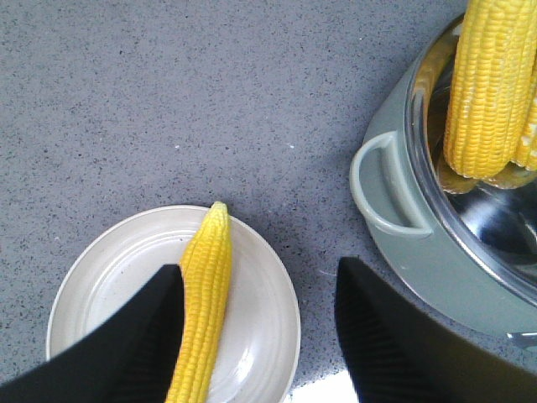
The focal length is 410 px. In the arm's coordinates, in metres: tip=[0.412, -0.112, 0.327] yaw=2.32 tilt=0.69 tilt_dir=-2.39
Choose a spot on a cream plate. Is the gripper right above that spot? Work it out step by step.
Cream plate: pixel (260, 342)
Where the gripper would land: (252, 307)
Offset right in the picture ~ 0.007 m
Offset up in the picture ~ -0.028 m
Picture right, in the arm's axes = (cos(yaw), sin(yaw)) = (cos(2.32), sin(2.32)) = (-0.681, 0.732)
Picture up, in the arm's axes = (-sin(yaw), cos(yaw)) = (-0.732, -0.681)
Move = offset right * picture right + offset up * picture up = 0.007 * (-0.681, 0.732) + (-0.028) * (-0.732, -0.681) = (0.016, 0.024) m
Target = tip + move = (0.412, -0.112) + (0.016, 0.024) = (0.428, -0.088) m
Length of the move = sqrt(0.016**2 + 0.024**2) = 0.029 m
Lined up (within 0.02 m)? 0.029 >= 0.02, so no
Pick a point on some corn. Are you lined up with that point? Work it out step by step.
Corn: pixel (487, 111)
Where the gripper would land: (252, 307)
Offset right in the picture ~ 0.160 m
Offset up in the picture ~ 0.130 m
Picture right, in the arm's axes = (cos(yaw), sin(yaw)) = (cos(2.32), sin(2.32)) = (-0.681, 0.732)
Picture up, in the arm's axes = (-sin(yaw), cos(yaw)) = (-0.732, -0.681)
Move = offset right * picture right + offset up * picture up = 0.160 * (-0.681, 0.732) + 0.130 * (-0.732, -0.681) = (-0.204, 0.029) m
Target = tip + move = (0.412, -0.112) + (-0.204, 0.029) = (0.208, -0.083) m
Length of the move = sqrt((-0.204)**2 + 0.029**2) = 0.206 m
Lined up (within 0.02 m)? 0.206 >= 0.02, so no
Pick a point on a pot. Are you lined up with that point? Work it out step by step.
Pot: pixel (445, 243)
Where the gripper would land: (252, 307)
Offset right in the picture ~ 0.115 m
Offset up in the picture ~ 0.036 m
Picture right, in the arm's axes = (cos(yaw), sin(yaw)) = (cos(2.32), sin(2.32)) = (-0.681, 0.732)
Picture up, in the arm's axes = (-sin(yaw), cos(yaw)) = (-0.732, -0.681)
Move = offset right * picture right + offset up * picture up = 0.115 * (-0.681, 0.732) + 0.036 * (-0.732, -0.681) = (-0.105, 0.060) m
Target = tip + move = (0.412, -0.112) + (-0.105, 0.060) = (0.307, -0.052) m
Length of the move = sqrt((-0.105)**2 + 0.060**2) = 0.121 m
Lined up (within 0.02 m)? 0.121 >= 0.02, so no
